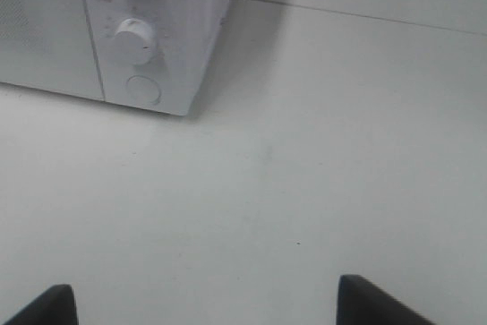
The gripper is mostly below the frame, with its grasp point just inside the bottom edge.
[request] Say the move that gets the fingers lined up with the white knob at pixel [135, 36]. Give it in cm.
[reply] Move 4.9 centimeters to the left and 6.1 centimeters up.
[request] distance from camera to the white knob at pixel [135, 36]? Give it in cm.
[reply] About 37.9 centimeters.
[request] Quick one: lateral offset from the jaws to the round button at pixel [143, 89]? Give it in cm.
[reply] For the round button at pixel [143, 89]: 5.0 centimeters to the left.
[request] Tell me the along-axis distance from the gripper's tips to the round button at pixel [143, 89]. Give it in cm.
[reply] 35.5 centimeters in the pointing direction.
